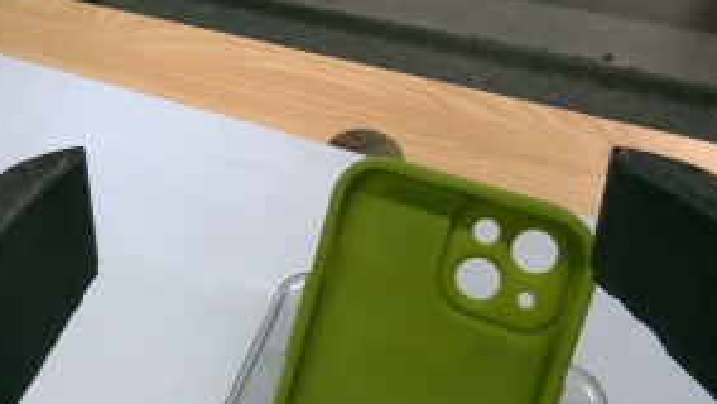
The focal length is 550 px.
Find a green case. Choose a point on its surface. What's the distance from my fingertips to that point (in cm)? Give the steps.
Where the fingertips would meet: pixel (337, 164), depth ≈ 11.2 cm
Green case: pixel (430, 349), depth ≈ 16.4 cm
Forward = object depth − fingertip depth = 16.4 − 11.2 = 5.2 cm
Right of the fingertips ≈ 3.2 cm
Down from the fingertips ≈ 5.9 cm
Straight-line distance = √(forward² + right² + down²) = √(5.2² + 3.2² + 5.9²) = 8.5 cm
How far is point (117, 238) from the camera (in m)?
0.279
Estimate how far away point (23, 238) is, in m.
0.072
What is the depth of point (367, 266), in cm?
16.9
